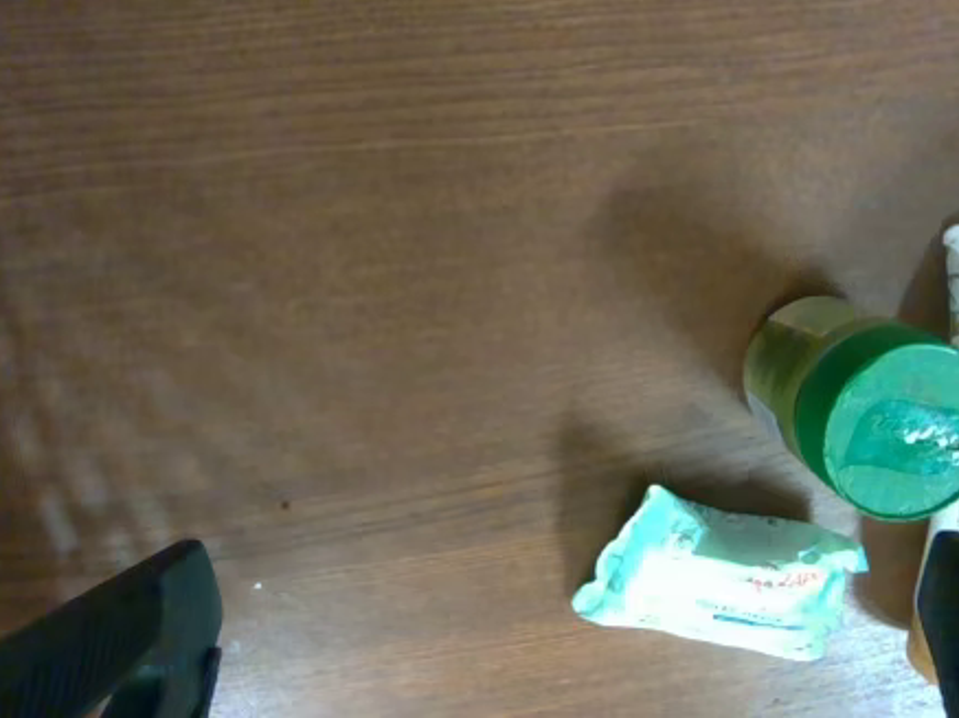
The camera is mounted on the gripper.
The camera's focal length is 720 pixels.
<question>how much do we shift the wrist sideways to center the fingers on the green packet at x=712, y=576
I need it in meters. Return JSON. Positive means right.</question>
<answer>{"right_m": 0.058}</answer>
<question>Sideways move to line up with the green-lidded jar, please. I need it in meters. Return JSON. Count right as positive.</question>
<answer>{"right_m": 0.100}</answer>
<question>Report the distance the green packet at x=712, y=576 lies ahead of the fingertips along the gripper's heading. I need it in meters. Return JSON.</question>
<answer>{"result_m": 0.152}</answer>
